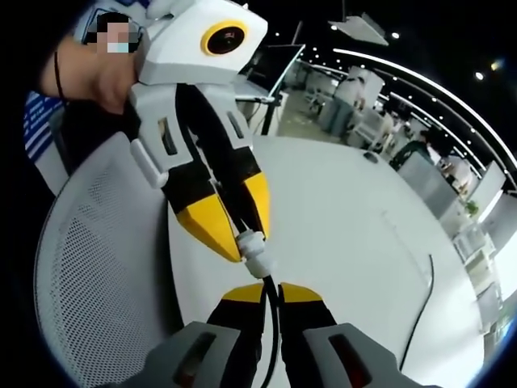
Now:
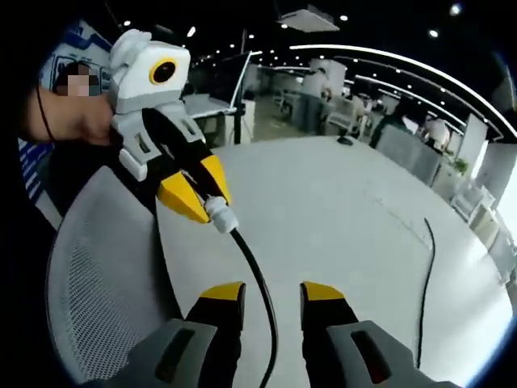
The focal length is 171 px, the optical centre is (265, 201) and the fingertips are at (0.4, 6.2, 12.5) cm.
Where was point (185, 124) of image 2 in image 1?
[232, 121]
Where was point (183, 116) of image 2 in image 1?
[231, 108]
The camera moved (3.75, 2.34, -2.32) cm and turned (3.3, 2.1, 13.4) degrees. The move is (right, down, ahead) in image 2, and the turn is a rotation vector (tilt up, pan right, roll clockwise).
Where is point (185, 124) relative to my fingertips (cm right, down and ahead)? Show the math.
Same point in image 1: (232, 121)
Lens distortion: too large to triangulate
Estimated depth: about 14.4 cm
Right of the camera: about -8.0 cm
Down from the camera: about -7.5 cm
From the fingertips = (right, down, depth) - fingertips = (-8.0, -7.5, 14.4) - (0.4, 6.2, 12.5) = (-8.4, -13.7, 1.9) cm
Between the fingers? no
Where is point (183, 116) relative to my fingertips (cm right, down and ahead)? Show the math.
Same point in image 1: (231, 108)
Lens distortion: too large to triangulate
Estimated depth: about 14.7 cm
Right of the camera: about -8.5 cm
Down from the camera: about -8.7 cm
From the fingertips = (right, down, depth) - fingertips = (-8.5, -8.7, 14.7) - (0.4, 6.2, 12.5) = (-8.9, -14.9, 2.2) cm
Between the fingers? no
